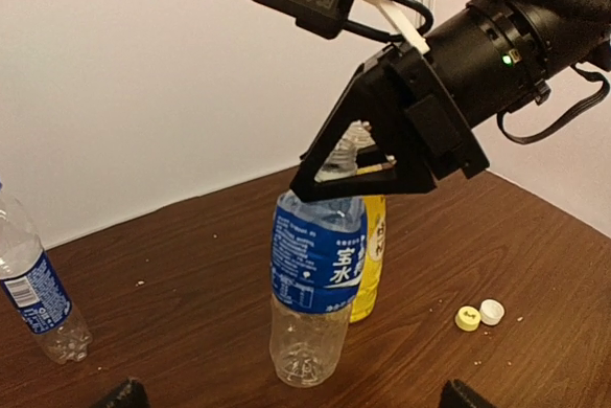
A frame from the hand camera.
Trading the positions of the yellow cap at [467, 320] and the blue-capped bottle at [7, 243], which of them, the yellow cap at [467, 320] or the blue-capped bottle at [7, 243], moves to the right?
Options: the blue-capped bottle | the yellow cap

the blue-capped bottle

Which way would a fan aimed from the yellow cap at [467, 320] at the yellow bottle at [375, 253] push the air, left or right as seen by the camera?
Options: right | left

left

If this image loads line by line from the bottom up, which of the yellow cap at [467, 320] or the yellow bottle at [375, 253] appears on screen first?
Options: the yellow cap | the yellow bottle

the yellow cap

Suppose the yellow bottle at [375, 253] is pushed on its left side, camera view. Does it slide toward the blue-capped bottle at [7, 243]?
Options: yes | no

no

